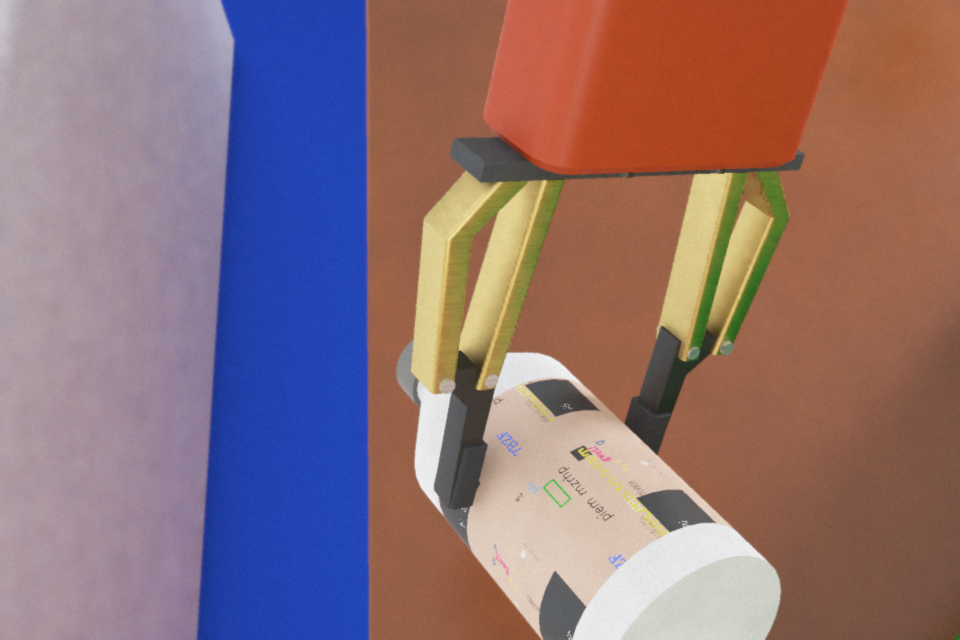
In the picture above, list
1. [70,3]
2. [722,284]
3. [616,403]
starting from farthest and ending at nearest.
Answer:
1. [70,3]
2. [616,403]
3. [722,284]

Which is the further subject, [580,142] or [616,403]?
[616,403]

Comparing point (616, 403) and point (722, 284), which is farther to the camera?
point (616, 403)

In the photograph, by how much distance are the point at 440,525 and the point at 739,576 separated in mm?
231

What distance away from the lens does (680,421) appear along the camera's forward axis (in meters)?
0.600

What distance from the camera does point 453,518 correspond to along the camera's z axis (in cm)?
42.5

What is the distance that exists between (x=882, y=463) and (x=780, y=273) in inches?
4.20

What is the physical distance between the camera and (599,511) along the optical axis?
379 millimetres

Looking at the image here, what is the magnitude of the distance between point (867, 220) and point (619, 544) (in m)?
0.337

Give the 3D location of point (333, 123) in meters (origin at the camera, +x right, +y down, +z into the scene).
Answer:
(-0.185, -0.248, 1.645)

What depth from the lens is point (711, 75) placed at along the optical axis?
348mm

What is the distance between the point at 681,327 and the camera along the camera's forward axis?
1.387 feet

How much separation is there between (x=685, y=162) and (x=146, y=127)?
3.296 ft

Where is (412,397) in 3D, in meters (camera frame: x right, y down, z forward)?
(-0.025, 0.028, 0.477)

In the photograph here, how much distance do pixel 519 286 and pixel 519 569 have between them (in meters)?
0.087

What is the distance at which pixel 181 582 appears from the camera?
1.284 m

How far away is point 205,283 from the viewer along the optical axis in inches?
57.92

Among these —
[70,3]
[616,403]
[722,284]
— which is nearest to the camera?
[722,284]

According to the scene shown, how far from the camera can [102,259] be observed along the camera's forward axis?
3.649ft

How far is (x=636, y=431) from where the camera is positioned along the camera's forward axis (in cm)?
44.3

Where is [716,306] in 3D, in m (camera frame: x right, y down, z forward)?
(0.078, -0.004, 0.432)

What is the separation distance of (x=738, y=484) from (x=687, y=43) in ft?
0.956

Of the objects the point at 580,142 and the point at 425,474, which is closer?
the point at 580,142
